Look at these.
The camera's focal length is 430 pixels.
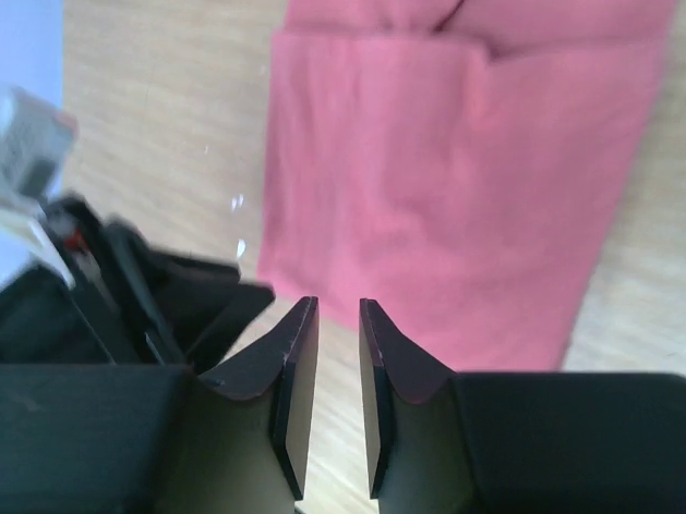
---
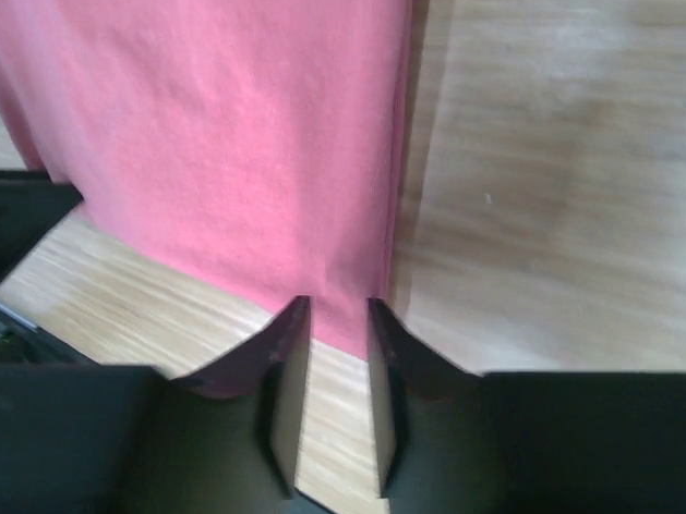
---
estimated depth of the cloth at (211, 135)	17 cm
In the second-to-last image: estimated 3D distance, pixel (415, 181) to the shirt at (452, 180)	2 cm
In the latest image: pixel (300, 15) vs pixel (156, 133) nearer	Pixel (300, 15)
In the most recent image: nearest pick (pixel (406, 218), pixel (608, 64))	Pixel (608, 64)
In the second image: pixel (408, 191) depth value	14 cm
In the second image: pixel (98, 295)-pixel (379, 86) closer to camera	Pixel (379, 86)
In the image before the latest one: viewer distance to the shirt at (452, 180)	27 cm
